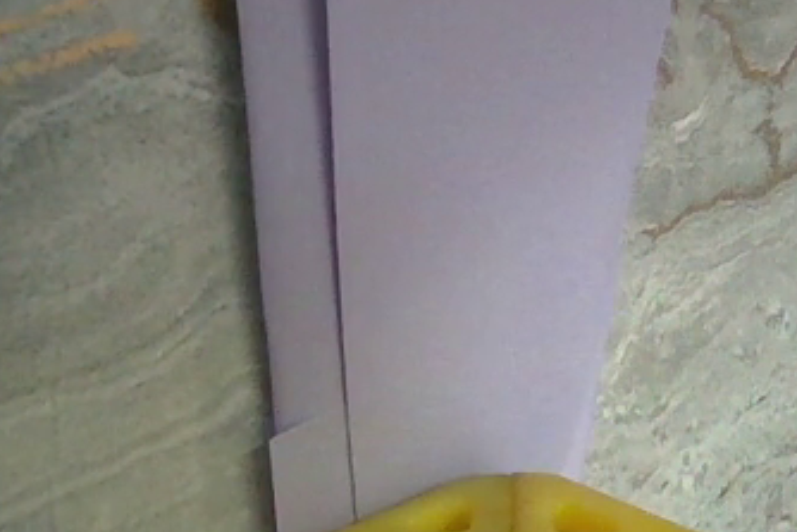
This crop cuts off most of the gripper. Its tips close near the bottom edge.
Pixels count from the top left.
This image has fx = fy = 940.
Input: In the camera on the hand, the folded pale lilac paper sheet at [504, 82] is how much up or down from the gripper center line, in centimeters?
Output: up 4.1 cm
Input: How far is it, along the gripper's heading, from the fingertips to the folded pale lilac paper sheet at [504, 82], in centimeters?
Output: 1.6 cm
